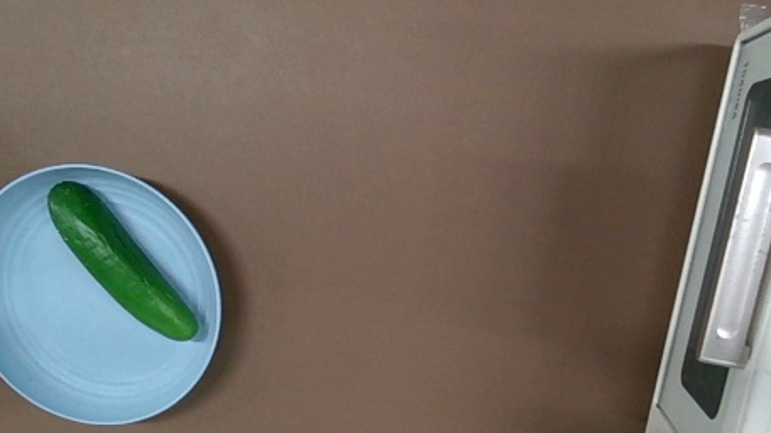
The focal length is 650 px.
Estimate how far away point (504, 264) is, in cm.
56.6
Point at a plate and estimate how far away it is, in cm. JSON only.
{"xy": [53, 332], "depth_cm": 58.5}
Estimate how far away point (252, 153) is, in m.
0.556
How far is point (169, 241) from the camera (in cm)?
56.2
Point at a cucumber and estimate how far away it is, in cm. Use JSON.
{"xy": [87, 222], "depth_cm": 52.8}
